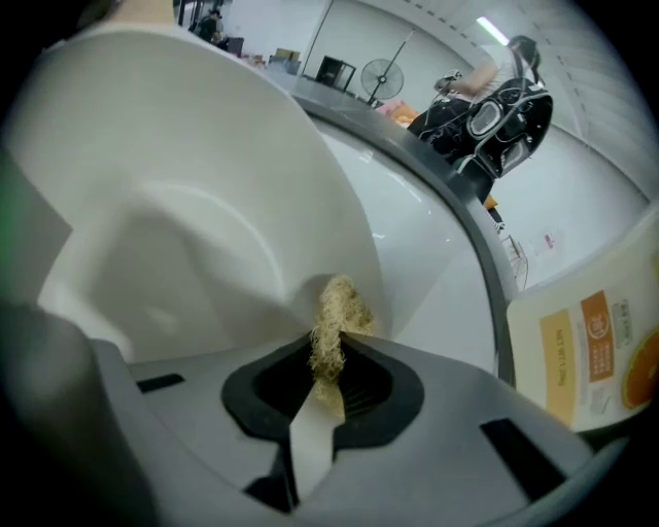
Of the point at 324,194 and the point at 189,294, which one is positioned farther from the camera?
the point at 324,194

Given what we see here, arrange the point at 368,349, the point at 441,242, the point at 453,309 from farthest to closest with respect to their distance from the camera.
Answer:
1. the point at 441,242
2. the point at 453,309
3. the point at 368,349

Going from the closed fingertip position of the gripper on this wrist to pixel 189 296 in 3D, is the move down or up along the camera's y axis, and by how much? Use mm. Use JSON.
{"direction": "up", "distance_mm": 24}

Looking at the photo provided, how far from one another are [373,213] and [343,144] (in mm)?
71

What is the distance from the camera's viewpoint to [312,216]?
0.13 m

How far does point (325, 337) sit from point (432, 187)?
165mm

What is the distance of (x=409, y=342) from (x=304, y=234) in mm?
133

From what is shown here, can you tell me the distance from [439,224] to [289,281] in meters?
0.15

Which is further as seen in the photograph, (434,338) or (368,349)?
(434,338)

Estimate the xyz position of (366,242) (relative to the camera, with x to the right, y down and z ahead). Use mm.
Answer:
(36, -15, 148)

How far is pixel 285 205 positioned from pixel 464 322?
6.72 inches

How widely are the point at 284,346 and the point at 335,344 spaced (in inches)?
1.26

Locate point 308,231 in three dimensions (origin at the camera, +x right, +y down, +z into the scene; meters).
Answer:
(-0.017, -0.023, 0.131)

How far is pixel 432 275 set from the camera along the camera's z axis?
12.9cm

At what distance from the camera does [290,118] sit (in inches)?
3.95

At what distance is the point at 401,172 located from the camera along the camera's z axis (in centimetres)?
13.0

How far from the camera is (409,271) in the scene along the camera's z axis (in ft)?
0.47

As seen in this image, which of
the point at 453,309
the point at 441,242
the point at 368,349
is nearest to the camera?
the point at 368,349

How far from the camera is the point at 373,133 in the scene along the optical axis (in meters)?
0.11

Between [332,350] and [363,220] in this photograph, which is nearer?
[332,350]

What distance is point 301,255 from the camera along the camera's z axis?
0.13 m

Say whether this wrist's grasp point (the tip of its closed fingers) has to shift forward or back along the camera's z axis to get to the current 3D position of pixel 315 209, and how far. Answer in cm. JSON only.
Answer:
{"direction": "forward", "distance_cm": 2.5}

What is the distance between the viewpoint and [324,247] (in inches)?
5.34

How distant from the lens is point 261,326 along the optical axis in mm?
114

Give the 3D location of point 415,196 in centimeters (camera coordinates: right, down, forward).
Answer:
(8.8, -6.2, 13.9)

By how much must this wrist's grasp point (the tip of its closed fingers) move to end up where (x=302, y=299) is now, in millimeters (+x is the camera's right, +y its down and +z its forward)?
(-16, -17, 26)

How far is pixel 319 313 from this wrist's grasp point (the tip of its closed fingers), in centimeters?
1.3
